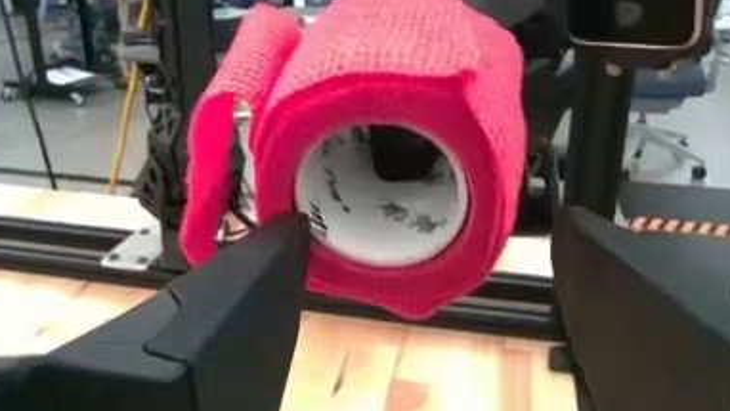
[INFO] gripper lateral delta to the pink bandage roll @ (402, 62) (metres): 0.006 left
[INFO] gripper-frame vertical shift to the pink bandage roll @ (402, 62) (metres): 0.034 up
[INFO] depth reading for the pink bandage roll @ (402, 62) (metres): 0.091
